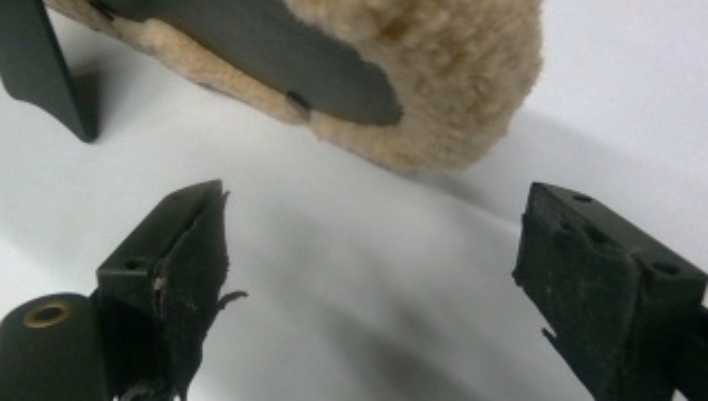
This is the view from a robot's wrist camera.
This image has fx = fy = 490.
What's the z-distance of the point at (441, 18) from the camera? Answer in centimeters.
7.1
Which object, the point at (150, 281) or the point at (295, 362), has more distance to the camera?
point at (295, 362)
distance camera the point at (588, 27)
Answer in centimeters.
17.9
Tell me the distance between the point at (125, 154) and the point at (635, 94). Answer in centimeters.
17.6
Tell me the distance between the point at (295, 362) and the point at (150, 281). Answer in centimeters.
7.8
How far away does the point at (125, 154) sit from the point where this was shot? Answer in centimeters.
16.8
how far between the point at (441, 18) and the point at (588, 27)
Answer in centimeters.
13.5
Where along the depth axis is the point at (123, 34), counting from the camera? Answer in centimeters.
17.9
